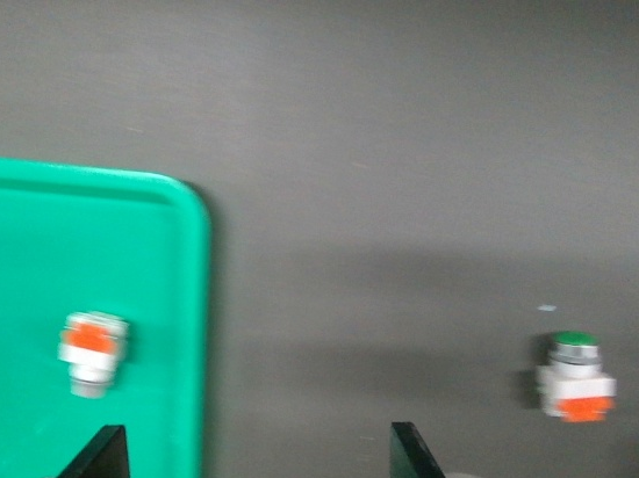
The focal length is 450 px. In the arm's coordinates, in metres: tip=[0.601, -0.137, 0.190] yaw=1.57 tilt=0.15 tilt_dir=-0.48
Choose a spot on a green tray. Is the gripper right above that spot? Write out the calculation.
Green tray: at (23, 244)
Spot straight below the gripper: (292, 309)
Error right in the picture ≈ -0.212 m
Error up in the picture ≈ 0.054 m
Picture right, in the arm's axes = (cos(yaw), sin(yaw)) = (cos(1.57), sin(1.57)) = (0.001, 1.000)
Picture up, in the arm's axes = (-sin(yaw), cos(yaw)) = (-1.000, 0.001)
Move = error right × picture right + error up × picture up = -0.212 × (0.001, 1.000) + 0.054 × (-1.000, 0.001) = (-0.054, -0.212) m
Target = tip + move = (0.601, -0.137) + (-0.054, -0.212) = (0.547, -0.349) m
Distance to move = √((-0.054)² + (-0.212)²) = 0.219 m
Lined up (within 0.02 m)? 0.219 ≥ 0.02, so no
